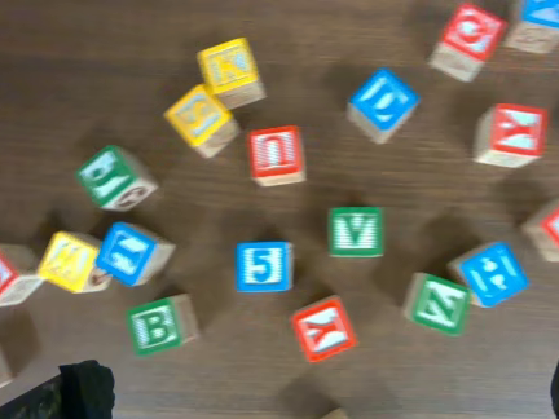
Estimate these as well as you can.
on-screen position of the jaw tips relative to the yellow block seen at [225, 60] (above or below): Below.
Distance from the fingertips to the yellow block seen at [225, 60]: 22.9 cm.
